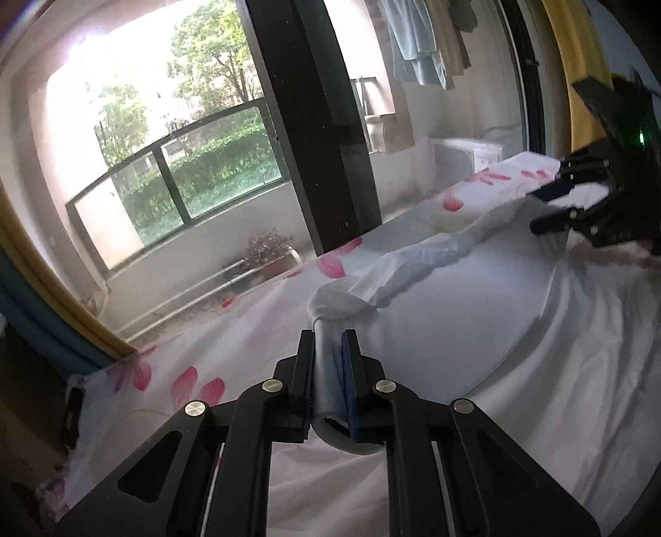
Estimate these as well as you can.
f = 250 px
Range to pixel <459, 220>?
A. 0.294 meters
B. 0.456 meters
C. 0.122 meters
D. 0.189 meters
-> A
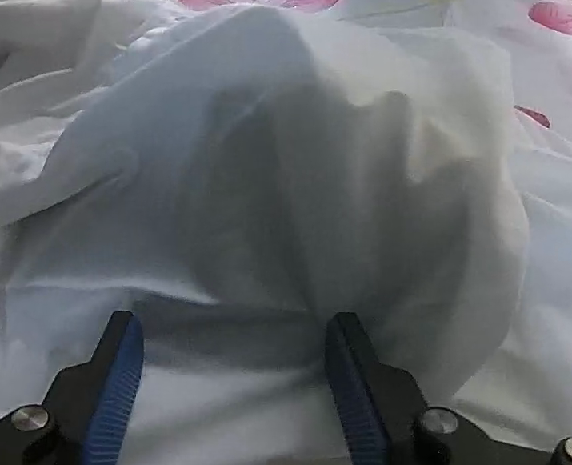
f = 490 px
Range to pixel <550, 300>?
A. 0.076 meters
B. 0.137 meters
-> B
